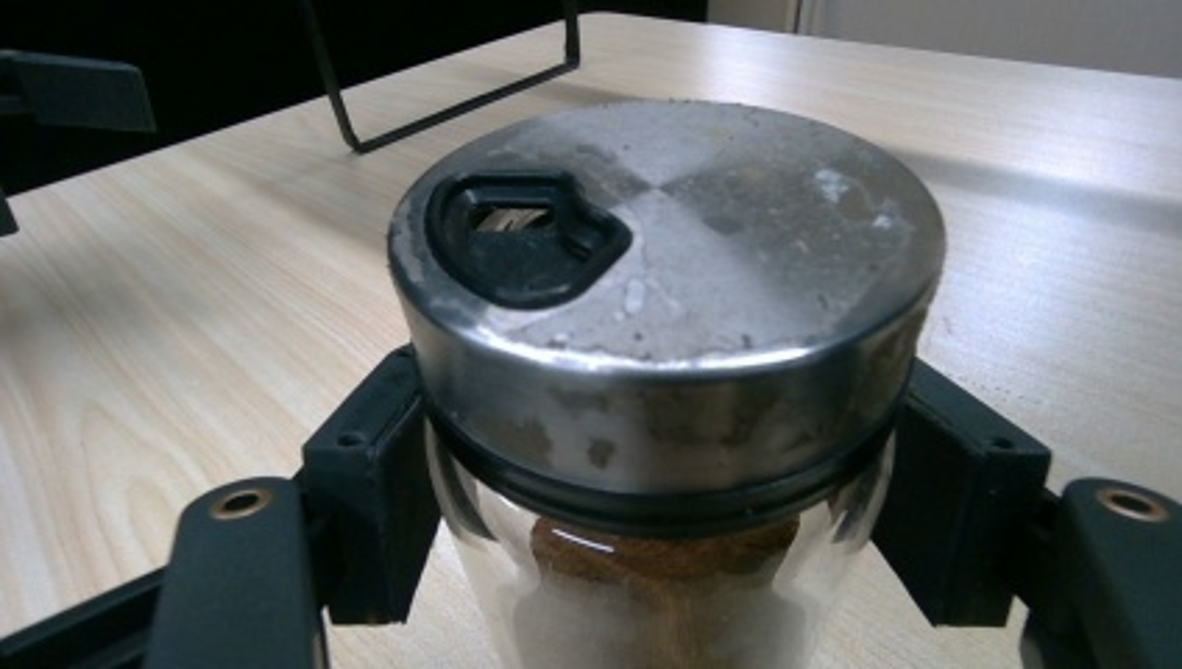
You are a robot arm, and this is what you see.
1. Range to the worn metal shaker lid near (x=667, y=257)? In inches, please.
Roughly 1.7 inches.
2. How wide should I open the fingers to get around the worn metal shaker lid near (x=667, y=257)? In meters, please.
0.037 meters wide.
